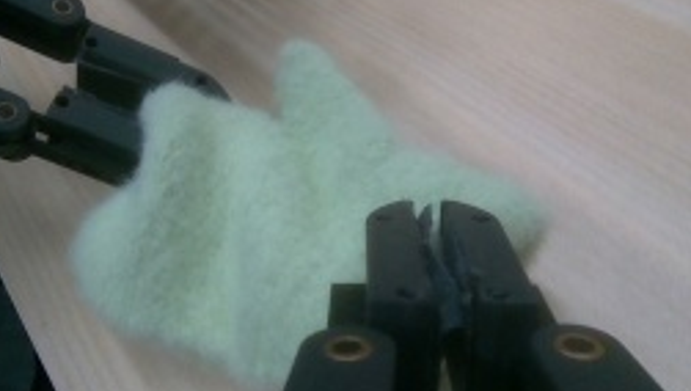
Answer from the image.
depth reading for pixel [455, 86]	17.3 cm
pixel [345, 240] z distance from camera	11.0 cm
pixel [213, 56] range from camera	21.8 cm
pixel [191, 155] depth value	13.2 cm
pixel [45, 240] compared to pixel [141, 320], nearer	pixel [141, 320]
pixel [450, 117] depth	16.9 cm
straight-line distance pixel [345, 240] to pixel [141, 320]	4.4 cm
